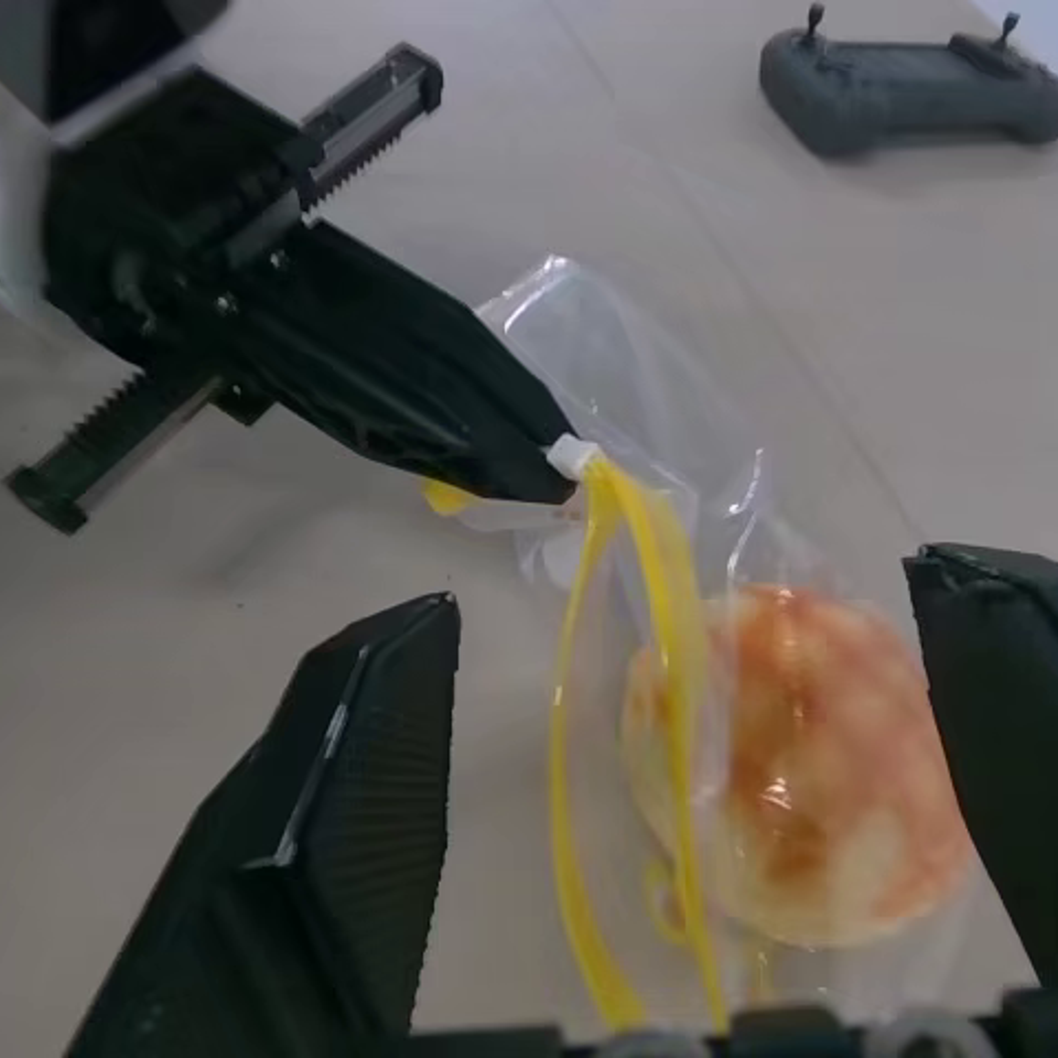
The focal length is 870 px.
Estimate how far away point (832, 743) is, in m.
0.212
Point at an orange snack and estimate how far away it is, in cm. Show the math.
Pixel: (838, 836)
Opposite edges: (833, 945), (842, 605)
Span in the image = √((842 - 833)² + (945 - 605)²) = 340 px
Physical span ≈ 8.5 cm
Depth = focal length · physical span / span in the image = 870 · 8.5 / 340 = 21.8 cm
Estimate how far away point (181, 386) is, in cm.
17.9
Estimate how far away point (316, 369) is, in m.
0.165
